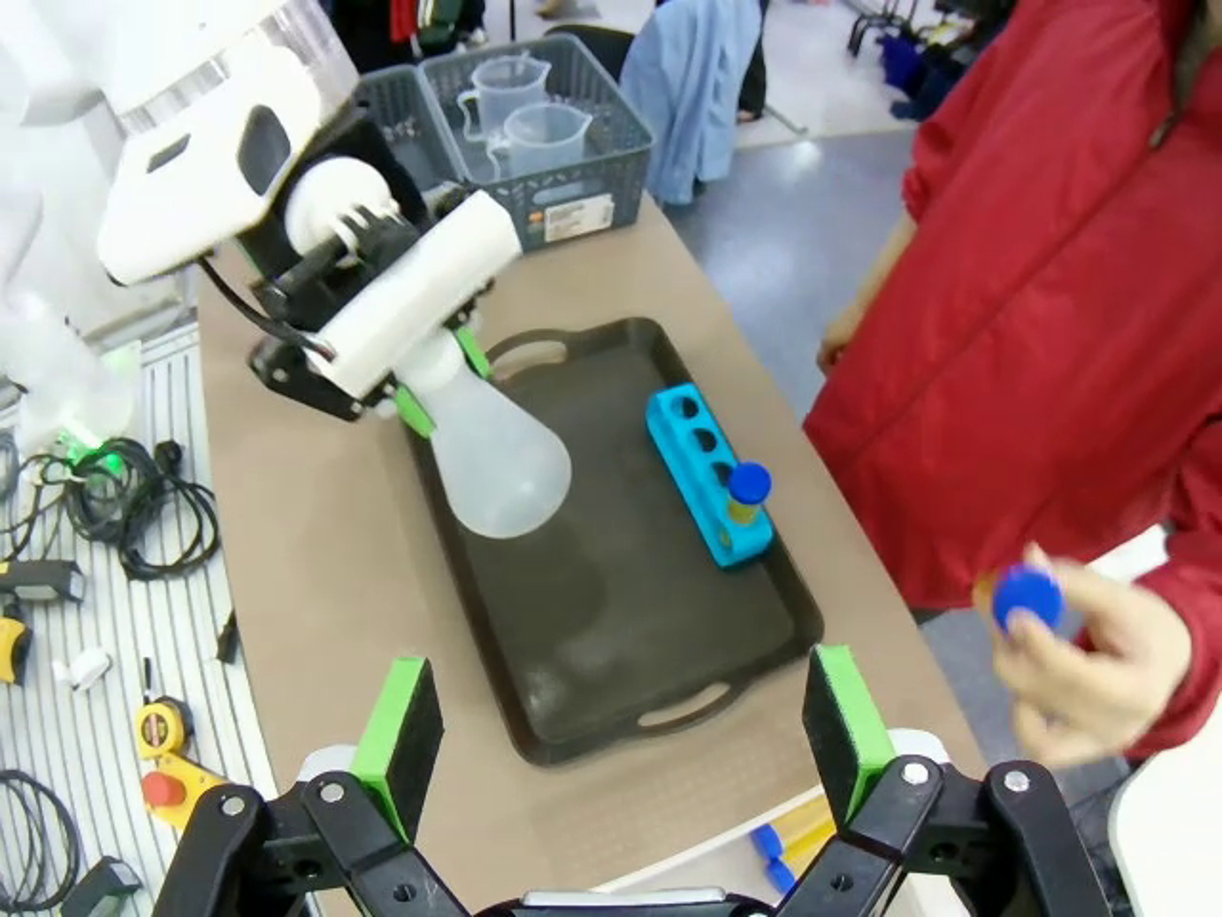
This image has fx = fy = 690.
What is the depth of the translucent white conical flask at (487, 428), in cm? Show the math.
Physical span ≈ 6.0 cm
Endpoints: (442, 475), (512, 402)
Apparent span = √((512 - 442)² + (475 - 402)²) = 101 px
Depth = focal length × physical span / apparent span = 690 × 6.0 / 101 = 41.0 cm
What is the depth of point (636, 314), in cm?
76.8
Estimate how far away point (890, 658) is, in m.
0.59
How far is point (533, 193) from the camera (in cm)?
72.2
